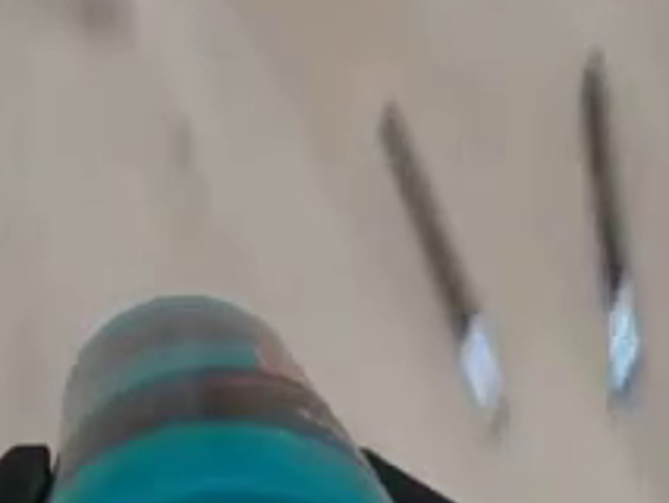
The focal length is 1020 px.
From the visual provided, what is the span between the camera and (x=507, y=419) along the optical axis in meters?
0.39

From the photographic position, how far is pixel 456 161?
44.1cm

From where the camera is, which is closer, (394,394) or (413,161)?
(394,394)

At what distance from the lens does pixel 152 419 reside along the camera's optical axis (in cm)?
8.4

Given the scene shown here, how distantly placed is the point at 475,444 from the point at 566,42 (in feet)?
0.59

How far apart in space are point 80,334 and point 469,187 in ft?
0.55

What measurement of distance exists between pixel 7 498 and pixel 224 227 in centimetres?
34.6

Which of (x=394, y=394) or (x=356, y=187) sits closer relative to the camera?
(x=394, y=394)

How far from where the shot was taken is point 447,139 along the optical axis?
44.6 cm

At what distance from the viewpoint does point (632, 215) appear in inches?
16.87

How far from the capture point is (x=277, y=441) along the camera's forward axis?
0.262 ft

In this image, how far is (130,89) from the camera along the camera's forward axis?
18.20 inches

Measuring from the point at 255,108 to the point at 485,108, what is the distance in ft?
0.31

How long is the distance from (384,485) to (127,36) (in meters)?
0.41

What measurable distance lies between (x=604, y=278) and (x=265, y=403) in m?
0.34

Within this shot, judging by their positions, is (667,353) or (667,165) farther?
(667,165)

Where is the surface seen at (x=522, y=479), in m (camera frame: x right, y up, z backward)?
(0.064, -0.081, -0.381)

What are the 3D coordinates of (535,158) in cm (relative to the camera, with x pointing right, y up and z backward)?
(7.7, 3.6, -44.1)

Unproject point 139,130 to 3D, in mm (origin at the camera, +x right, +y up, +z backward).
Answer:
(-87, 54, -452)

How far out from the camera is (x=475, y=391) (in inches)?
15.58

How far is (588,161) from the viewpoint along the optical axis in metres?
0.44
